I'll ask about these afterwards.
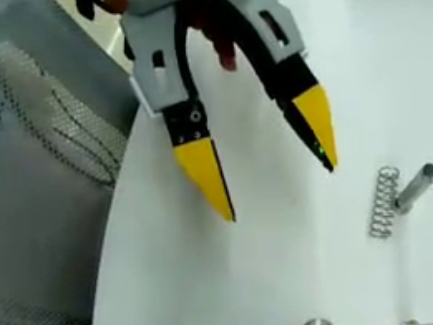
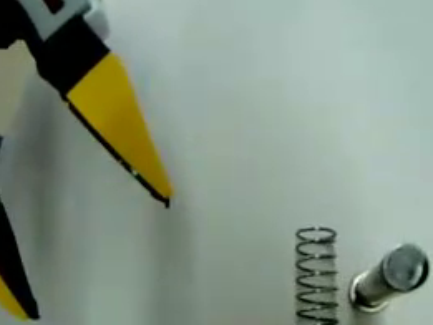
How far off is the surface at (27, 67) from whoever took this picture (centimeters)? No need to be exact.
From the lens, the surface at (27, 67) is about 24 centimeters away.
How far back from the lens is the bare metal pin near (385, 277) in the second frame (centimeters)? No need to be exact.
The range from the camera to the bare metal pin near (385, 277) in the second frame is 7 centimeters.
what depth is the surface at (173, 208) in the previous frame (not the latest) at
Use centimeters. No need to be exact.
The camera is separated from the surface at (173, 208) in the previous frame (not the latest) by 26 centimeters.
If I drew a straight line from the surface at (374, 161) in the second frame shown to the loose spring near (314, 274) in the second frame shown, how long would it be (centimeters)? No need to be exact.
The direct distance between the surface at (374, 161) in the second frame shown and the loose spring near (314, 274) in the second frame shown works out to 6 centimeters.
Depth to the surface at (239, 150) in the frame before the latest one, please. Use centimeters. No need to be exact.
Relative to the camera, the surface at (239, 150) in the frame before the latest one sits at a depth of 27 centimeters.
